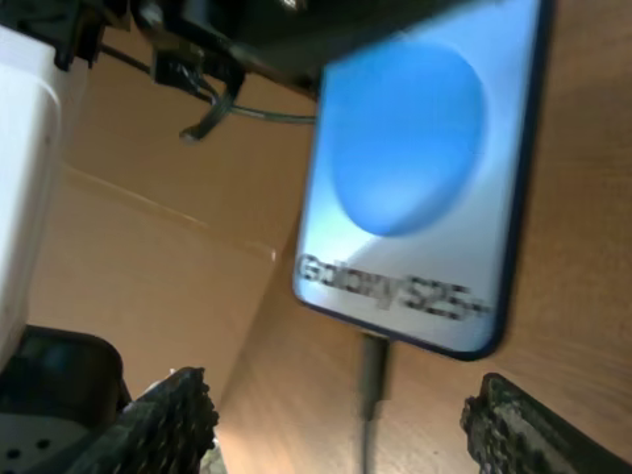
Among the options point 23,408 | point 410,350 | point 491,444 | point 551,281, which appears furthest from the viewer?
point 410,350

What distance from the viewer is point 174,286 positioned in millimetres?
888

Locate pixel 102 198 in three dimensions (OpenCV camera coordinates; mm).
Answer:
(-399, -73, 824)

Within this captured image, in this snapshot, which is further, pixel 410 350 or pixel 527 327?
pixel 410 350

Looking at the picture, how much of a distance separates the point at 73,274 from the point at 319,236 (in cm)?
81.8

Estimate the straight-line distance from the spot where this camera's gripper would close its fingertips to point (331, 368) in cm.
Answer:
51.5

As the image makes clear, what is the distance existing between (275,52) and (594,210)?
0.307 meters

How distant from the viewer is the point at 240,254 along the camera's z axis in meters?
0.924

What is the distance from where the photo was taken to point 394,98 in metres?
0.131

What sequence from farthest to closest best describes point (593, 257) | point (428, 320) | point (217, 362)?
point (217, 362) > point (593, 257) > point (428, 320)

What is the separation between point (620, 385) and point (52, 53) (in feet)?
1.213

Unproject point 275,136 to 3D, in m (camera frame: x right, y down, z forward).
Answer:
(-0.084, -0.215, 0.918)

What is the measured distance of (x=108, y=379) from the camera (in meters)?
0.289

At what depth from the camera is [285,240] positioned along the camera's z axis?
0.954 m

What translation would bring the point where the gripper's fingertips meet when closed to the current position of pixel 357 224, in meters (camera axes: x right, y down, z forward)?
(0.007, -0.039, 0.042)

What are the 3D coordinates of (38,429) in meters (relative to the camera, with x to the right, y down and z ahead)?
(-0.144, 0.100, 0.231)

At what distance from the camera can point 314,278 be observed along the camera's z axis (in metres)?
0.147

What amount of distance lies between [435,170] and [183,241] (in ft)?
2.695

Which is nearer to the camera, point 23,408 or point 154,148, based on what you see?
point 23,408

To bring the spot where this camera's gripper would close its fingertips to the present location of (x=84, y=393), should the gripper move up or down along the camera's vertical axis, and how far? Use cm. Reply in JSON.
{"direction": "down", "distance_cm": 5.9}

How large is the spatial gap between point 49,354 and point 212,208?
0.635 m

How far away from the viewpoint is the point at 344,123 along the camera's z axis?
145mm

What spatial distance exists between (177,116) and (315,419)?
0.614 metres

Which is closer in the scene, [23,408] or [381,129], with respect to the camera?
[381,129]

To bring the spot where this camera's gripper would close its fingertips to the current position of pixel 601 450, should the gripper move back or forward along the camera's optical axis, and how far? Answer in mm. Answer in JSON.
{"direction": "back", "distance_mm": 36}

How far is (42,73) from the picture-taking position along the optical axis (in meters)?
0.197

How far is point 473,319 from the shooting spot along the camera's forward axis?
106 mm
